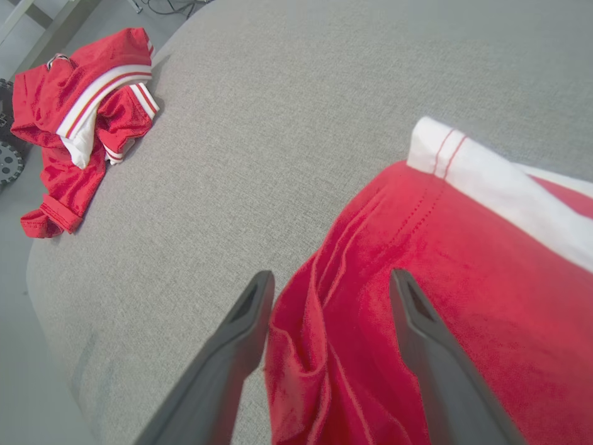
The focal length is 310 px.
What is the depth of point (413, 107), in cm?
20.3
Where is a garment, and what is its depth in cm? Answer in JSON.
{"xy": [85, 105], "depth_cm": 30.4}
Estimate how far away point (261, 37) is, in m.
0.316
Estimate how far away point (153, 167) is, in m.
0.299
